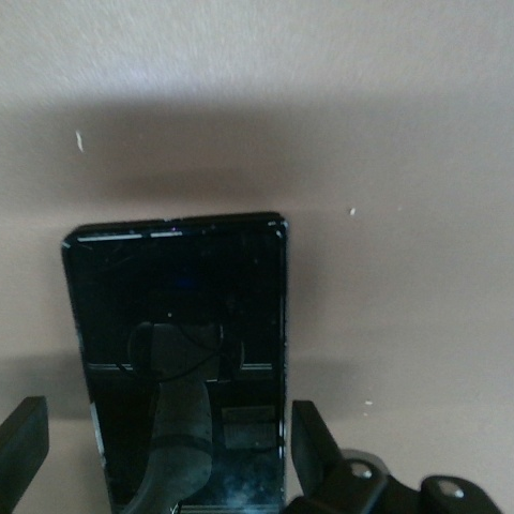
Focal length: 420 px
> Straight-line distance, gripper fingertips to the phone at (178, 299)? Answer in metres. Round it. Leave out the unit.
0.06
